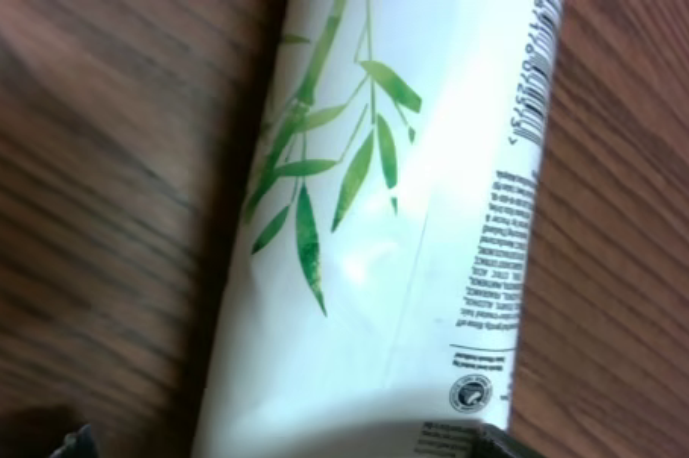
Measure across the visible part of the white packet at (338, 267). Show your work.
Actual size ≈ 5.3 cm
Opposite edges: (233, 254), (519, 291)
Size in the image = √((519 - 233)² + (291 - 254)²) = 288 px
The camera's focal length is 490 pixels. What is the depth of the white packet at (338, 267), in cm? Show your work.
Depth = focal length · actual size / size in the image = 490 · 5.3 / 288 = 9.0 cm
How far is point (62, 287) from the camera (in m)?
0.099
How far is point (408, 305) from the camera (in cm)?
8.6
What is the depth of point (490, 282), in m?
0.088
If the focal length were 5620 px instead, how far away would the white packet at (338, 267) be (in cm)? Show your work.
Depth = focal length · actual size / size in the image = 5620 · 5.3 / 288 = 103.4 cm
